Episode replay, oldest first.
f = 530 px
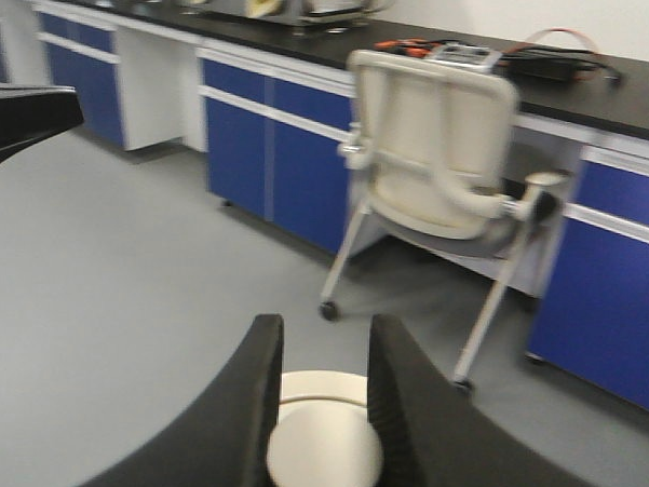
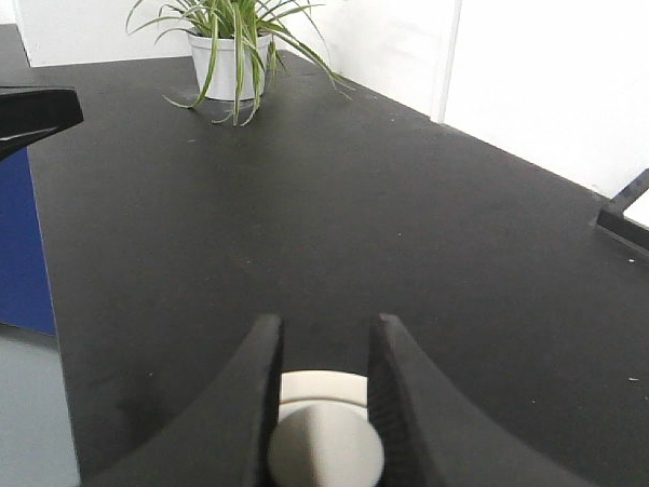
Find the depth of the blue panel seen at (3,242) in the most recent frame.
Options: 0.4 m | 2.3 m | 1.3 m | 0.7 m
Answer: 1.3 m
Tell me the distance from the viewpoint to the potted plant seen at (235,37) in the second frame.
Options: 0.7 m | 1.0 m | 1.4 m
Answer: 1.0 m
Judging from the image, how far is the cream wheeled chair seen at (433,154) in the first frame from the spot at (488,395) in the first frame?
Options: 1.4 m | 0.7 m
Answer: 0.7 m
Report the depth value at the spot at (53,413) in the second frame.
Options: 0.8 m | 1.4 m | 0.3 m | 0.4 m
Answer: 1.4 m
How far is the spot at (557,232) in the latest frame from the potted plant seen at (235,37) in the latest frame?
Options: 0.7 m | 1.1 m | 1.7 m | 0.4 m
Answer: 0.7 m
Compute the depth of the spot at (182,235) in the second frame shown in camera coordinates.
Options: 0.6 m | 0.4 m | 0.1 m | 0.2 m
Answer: 0.6 m
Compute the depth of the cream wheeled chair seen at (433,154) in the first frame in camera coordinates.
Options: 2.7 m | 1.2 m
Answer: 1.2 m
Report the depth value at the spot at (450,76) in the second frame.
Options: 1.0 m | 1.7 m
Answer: 1.0 m
